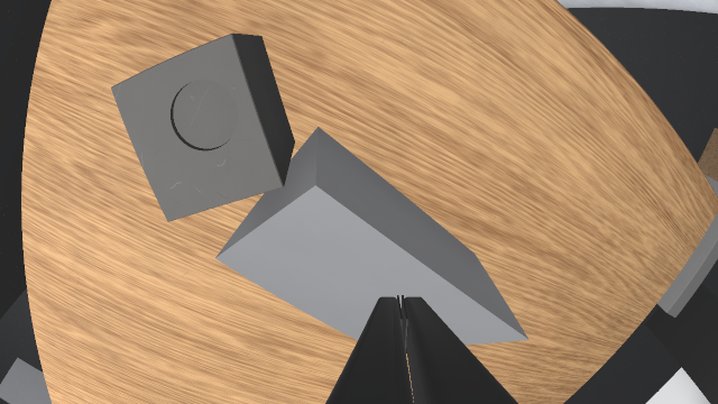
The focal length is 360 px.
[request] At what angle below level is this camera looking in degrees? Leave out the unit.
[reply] 64
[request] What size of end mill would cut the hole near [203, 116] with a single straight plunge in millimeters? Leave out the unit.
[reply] 31
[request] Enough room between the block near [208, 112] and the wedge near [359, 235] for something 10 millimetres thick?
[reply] No
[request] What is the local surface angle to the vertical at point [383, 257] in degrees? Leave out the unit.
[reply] 53
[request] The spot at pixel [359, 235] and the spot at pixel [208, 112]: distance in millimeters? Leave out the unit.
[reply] 85
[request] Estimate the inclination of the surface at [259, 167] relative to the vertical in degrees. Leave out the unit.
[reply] 90
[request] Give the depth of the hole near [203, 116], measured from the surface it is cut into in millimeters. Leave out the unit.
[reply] 3
